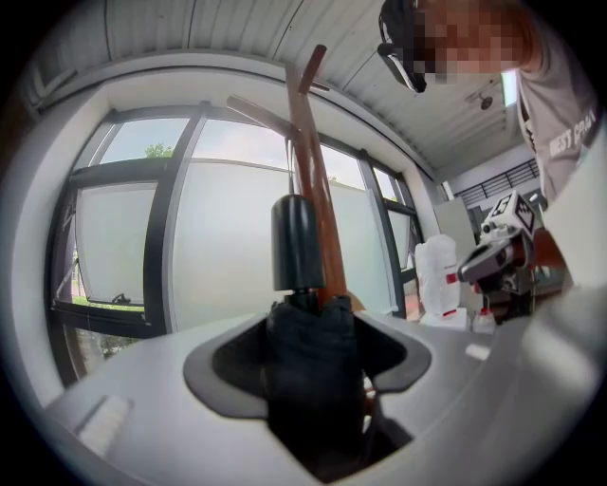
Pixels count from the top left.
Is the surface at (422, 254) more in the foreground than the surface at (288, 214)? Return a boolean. false
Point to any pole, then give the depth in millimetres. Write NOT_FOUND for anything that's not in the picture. (309, 160), 127 millimetres
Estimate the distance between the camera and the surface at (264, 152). 998 millimetres
